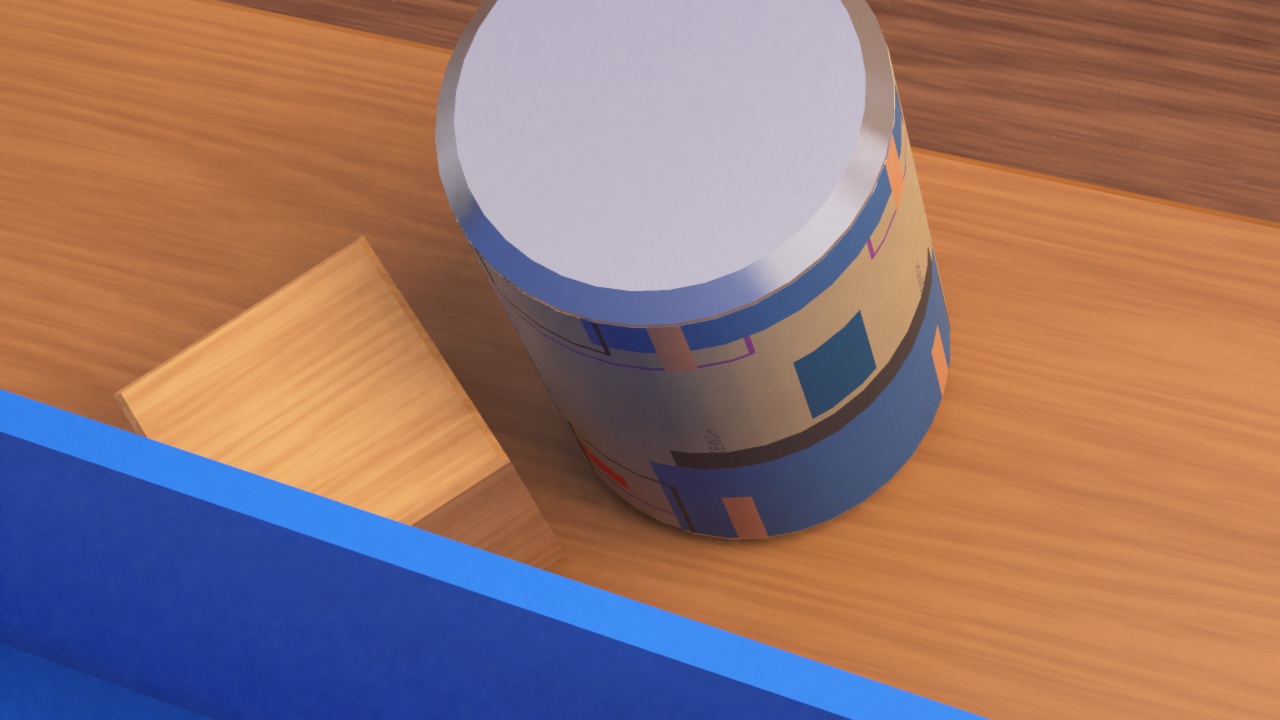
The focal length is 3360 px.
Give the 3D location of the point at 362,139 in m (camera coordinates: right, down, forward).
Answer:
(-0.055, -0.044, 0.662)

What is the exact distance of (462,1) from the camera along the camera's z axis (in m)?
1.707

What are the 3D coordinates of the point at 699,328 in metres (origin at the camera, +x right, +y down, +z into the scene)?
(0.009, -0.005, 0.521)

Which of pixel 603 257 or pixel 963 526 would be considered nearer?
pixel 603 257

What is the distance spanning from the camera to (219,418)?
58.6 cm

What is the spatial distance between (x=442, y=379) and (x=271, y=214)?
9.2 centimetres

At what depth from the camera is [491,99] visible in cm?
53.5

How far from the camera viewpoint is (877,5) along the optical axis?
166.5cm

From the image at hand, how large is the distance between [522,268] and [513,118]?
0.026 metres

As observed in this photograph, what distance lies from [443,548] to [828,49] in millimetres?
126

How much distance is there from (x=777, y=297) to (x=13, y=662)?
189mm

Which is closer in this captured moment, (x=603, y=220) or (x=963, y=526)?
(x=603, y=220)

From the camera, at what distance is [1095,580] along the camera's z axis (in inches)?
23.71

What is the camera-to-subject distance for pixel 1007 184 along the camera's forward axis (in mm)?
634

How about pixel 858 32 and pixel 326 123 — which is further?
pixel 326 123

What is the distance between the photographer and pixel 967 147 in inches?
64.07

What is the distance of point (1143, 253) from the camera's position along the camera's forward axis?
62.4 centimetres

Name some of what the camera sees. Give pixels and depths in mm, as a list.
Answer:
- can [705,245]: 518 mm
